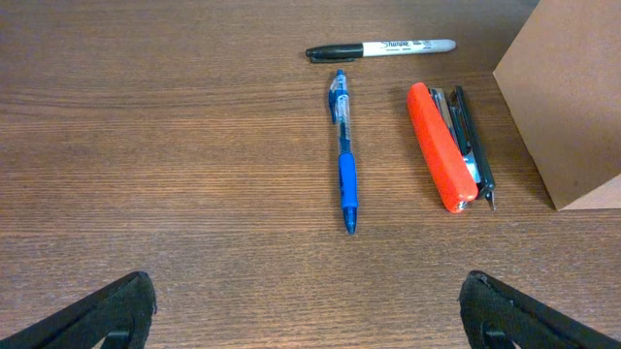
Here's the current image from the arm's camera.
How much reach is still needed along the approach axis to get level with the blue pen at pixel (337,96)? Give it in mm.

About 184 millimeters.

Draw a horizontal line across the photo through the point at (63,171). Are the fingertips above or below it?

The fingertips appear below the point at (63,171) in the photo.

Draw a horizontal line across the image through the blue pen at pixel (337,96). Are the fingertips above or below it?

In the image, the fingertips are below the blue pen at pixel (337,96).

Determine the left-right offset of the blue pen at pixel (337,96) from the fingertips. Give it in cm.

It's 2.1 centimeters right.

